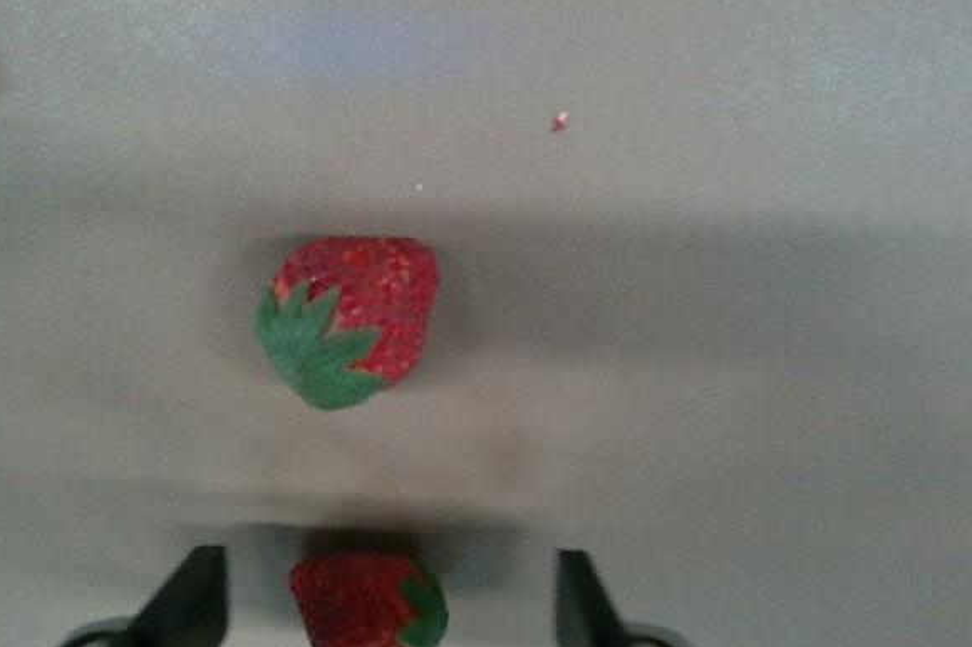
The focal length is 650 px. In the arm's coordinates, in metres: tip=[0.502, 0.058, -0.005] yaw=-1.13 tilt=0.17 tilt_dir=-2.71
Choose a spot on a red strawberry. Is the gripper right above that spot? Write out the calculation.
Red strawberry: pixel (374, 609)
Spot straight below the gripper: (397, 570)
Offset right in the image: about -0.004 m
Offset up in the image: about 0.002 m
Image right, in the arm's axes = (cos(yaw), sin(yaw)) = (cos(-1.13), sin(-1.13)) = (0.427, -0.904)
Image up, in the arm's axes = (-sin(yaw), cos(yaw)) = (0.904, 0.427)
Move = offset right * image right + offset up * image up = -0.004 * (0.427, -0.904) + 0.002 * (0.904, 0.427) = (0.000, 0.004) m
New position = tip + move = (0.502, 0.058) + (0.000, 0.004) = (0.502, 0.062) m
Distance to move = sqrt(0.000^2 + 0.004^2) = 0.004 m
Lined up (within 0.02 m)? 0.004 < 0.02, so yes
